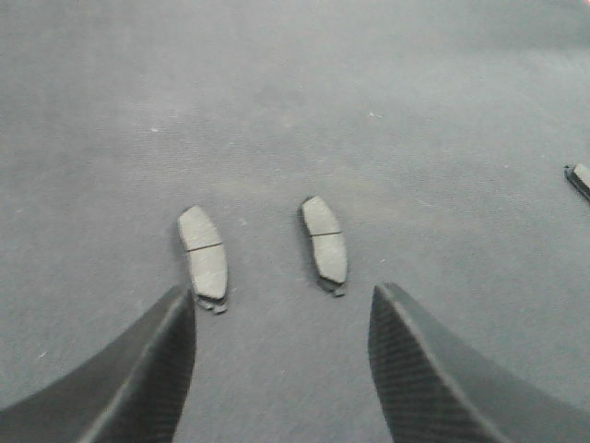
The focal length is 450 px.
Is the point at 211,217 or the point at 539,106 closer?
the point at 211,217

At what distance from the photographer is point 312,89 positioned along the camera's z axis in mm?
615

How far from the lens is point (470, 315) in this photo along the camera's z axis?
17.15 inches

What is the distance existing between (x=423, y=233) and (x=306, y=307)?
0.528 ft

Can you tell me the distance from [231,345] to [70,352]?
0.125 meters

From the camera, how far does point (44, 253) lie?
40.6cm

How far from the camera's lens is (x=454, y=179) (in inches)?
21.54

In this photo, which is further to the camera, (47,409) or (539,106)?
(539,106)

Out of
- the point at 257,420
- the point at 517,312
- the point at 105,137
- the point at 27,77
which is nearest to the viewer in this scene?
the point at 257,420

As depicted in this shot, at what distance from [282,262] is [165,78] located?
0.297 meters

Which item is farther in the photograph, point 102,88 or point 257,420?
point 102,88

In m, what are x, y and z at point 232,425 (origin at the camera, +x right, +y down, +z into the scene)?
(-0.038, 0.169, 0.346)

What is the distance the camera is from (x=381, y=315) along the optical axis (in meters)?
0.114

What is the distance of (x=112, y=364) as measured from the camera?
0.085 m

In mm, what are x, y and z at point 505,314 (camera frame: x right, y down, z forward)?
(214, 108, 442)

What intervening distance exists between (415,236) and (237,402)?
0.812 ft

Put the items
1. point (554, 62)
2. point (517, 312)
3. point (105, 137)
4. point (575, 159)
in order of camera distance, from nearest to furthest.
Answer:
point (517, 312), point (105, 137), point (575, 159), point (554, 62)

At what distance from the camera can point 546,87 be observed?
70.8 centimetres

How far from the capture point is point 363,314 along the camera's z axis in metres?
0.419

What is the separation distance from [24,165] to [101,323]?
0.641ft

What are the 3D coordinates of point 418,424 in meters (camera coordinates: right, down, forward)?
(0.025, 0.042, 0.087)

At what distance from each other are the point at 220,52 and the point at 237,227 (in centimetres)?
29.8

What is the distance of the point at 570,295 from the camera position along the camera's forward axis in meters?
0.468
